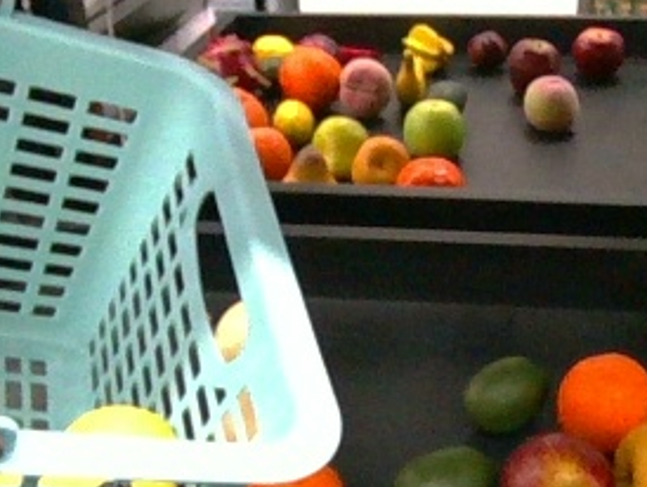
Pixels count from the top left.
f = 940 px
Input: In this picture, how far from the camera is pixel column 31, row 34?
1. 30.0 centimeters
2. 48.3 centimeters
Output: 2.
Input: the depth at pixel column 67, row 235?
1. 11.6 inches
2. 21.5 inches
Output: 2.
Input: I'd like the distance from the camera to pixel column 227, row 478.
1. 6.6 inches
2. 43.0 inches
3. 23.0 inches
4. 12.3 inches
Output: 4.
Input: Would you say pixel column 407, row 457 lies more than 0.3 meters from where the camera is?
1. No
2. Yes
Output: 2.
